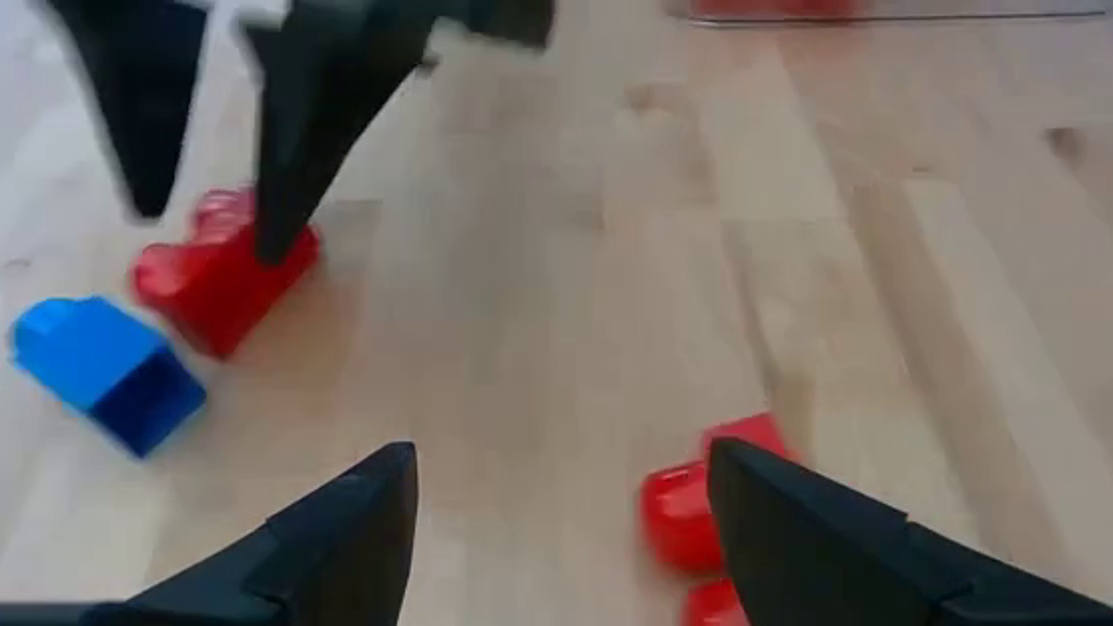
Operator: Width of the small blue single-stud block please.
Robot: 31 mm
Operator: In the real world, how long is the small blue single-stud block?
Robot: 60 mm
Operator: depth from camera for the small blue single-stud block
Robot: 195 mm
